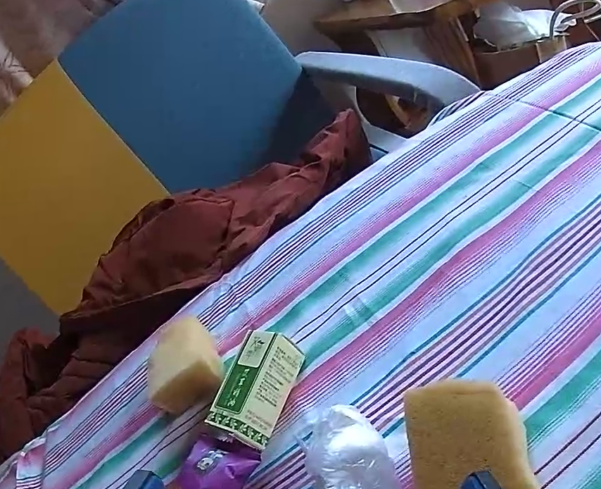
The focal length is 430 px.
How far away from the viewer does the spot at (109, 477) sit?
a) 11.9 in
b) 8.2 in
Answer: a
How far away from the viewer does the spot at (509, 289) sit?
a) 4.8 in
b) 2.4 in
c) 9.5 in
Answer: c
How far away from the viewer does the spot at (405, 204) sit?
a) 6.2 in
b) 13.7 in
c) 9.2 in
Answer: b
